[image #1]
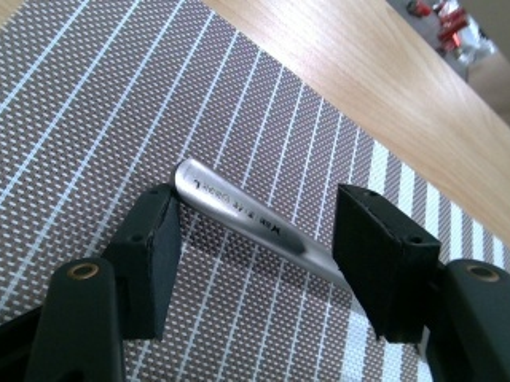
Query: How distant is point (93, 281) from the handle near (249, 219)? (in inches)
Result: 2.3
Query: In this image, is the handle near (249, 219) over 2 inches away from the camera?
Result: yep
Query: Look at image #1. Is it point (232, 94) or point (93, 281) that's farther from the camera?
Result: point (232, 94)
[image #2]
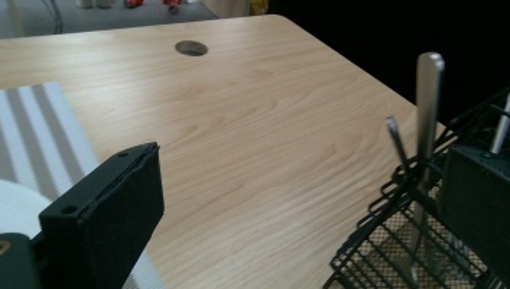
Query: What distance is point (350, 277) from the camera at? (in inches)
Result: 9.8
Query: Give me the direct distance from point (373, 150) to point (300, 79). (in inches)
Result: 6.2
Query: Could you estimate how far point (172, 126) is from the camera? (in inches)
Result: 13.8
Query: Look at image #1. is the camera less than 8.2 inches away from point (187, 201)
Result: yep
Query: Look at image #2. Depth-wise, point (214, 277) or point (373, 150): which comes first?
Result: point (214, 277)
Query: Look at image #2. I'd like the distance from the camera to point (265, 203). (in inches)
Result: 11.6
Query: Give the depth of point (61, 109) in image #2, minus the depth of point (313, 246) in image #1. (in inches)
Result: 8.8
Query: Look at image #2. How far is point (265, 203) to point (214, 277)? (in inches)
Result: 3.3
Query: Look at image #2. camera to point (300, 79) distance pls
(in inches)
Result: 18.5
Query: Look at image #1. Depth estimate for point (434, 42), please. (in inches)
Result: 75.1
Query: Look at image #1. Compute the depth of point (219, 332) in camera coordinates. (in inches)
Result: 4.3
